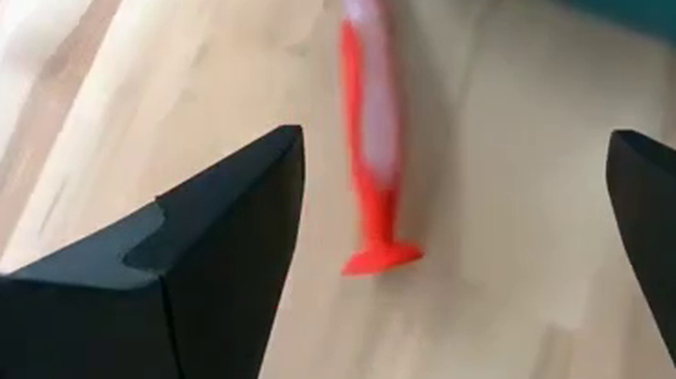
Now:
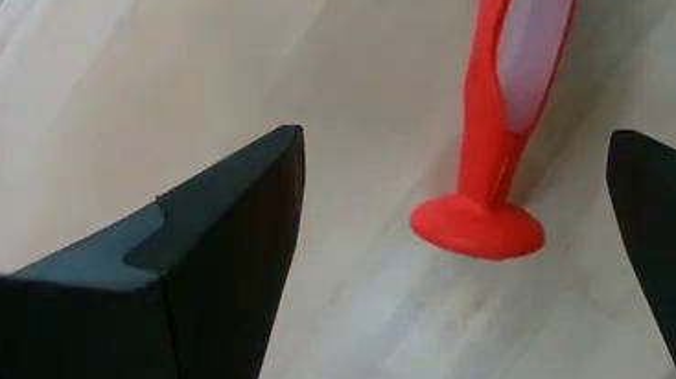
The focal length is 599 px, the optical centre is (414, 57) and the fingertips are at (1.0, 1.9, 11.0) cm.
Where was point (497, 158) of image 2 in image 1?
[381, 208]
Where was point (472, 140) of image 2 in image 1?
[363, 202]
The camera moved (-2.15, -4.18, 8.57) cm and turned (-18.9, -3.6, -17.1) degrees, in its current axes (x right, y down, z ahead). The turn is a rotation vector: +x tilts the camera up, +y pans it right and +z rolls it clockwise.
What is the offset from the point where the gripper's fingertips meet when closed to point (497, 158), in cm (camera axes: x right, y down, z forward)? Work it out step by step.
In image 1: (381, 208)
Lens distortion: small
Corrected for the turn = (381, 208) rotated by (18.9, 3.6, 17.1) degrees = (406, 0)
Parallax in y = 0 - 158 = -158 px
Pixels from centre = 0 - 57 = -57 px
Depth = (focal length · move down - pixels from centre · move ahead) / parallax = (599 · (-4.18) - (-57) · 8.57) / (-158) = (-2503.82 - (-488.49)) / (-158) = -2015.33 / (-158) = 12.8 cm
Right of the camera = (x - centre x) · depth / focal length = (497 - 414) · 12.8 / 599 = 1.8 cm
Down from the camera = (y - centre y) · depth / focal length = (158 - 57) · 12.8 / 599 = 2.2 cm
Offset = (right, down, depth) - fingertips = (1.8, 2.2, 12.8) - (1.0, 1.9, 11.0) = (0.8, 0.3, 1.8) cm
Between the fingers? no
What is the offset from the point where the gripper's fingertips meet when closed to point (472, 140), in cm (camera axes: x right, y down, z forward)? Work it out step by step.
In image 1: (363, 202)
Lens distortion: small
Corrected for the turn = (363, 202) rotated by (18.9, 3.6, 17.1) degrees = (391, -11)
Parallax in y = -11 - 140 = -151 px
Pixels from centre = -11 - 57 = -68 px
Depth = (focal length · move down - pixels from centre · move ahead) / parallax = (599 · (-4.18) - (-68) · 8.57) / (-151) = (-2503.82 - (-582.76)) / (-151) = -1921.06 / (-151) = 12.7 cm
Right of the camera = (x - centre x) · depth / focal length = (472 - 414) · 12.7 / 599 = 1.2 cm
Down from the camera = (y - centre y) · depth / focal length = (140 - 57) · 12.7 / 599 = 1.8 cm
Offset = (right, down, depth) - fingertips = (1.2, 1.8, 12.7) - (1.0, 1.9, 11.0) = (0.2, -0.1, 1.7) cm
Between the fingers? no
